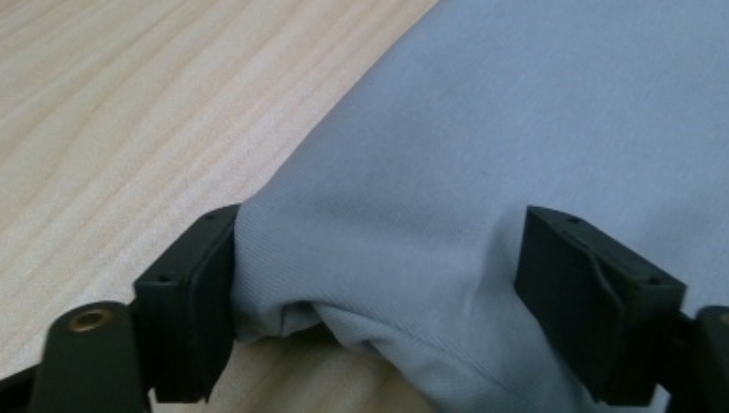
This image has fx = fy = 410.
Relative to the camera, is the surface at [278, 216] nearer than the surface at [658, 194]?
yes
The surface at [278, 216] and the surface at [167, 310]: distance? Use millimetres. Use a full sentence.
The actual distance between the surface at [278, 216] and the surface at [167, 310] is close to 28 mm.
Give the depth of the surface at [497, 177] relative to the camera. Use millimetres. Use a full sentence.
The surface at [497, 177] is at a depth of 100 mm.
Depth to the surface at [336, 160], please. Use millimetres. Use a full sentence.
Looking through the camera, the surface at [336, 160] is about 88 mm away.
